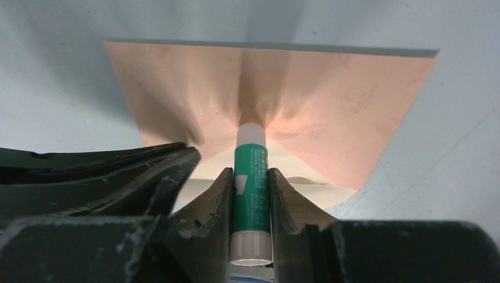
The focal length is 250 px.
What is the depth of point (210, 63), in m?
0.128
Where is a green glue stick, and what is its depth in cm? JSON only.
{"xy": [250, 177], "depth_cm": 13.3}
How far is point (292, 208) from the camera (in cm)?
8.6
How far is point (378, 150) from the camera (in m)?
0.168
